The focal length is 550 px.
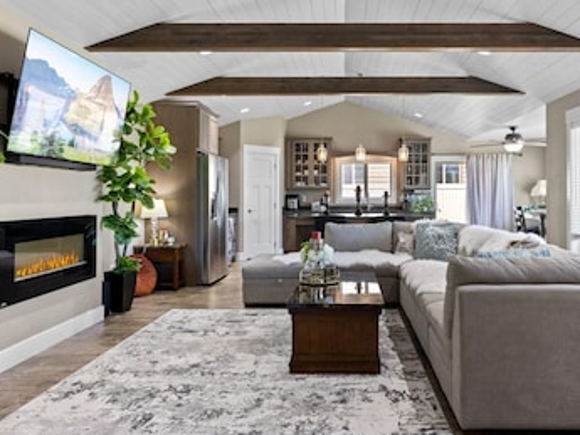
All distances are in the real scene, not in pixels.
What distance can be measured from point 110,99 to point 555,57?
13.7 ft

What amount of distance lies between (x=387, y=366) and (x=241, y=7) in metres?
3.17

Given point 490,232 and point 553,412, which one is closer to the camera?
point 553,412

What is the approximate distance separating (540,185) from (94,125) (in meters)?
9.14

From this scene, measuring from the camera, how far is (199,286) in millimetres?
7311

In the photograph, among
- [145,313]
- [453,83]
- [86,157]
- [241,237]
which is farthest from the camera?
[241,237]

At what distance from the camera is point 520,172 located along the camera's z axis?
451 inches

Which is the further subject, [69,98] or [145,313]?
[145,313]

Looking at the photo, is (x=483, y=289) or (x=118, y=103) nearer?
(x=483, y=289)

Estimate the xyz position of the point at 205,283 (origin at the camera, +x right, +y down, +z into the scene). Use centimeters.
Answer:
(-105, 83, 734)

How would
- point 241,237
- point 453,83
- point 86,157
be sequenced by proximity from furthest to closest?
point 241,237 > point 453,83 > point 86,157

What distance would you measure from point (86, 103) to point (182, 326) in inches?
80.2

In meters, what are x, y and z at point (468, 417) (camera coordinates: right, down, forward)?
(0.84, 0.94, 2.59)

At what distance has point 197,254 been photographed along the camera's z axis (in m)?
7.32

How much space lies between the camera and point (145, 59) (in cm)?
568

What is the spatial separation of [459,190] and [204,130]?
19.8 ft

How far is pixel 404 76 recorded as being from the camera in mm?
7158

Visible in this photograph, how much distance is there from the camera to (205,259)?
24.0 ft

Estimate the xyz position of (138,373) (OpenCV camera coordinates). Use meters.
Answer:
(-0.95, 0.99, 3.76)

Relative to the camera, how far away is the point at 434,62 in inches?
260

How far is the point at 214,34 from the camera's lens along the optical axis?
196 inches

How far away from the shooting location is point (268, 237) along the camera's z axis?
34.5 feet

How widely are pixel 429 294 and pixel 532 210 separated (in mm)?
7780
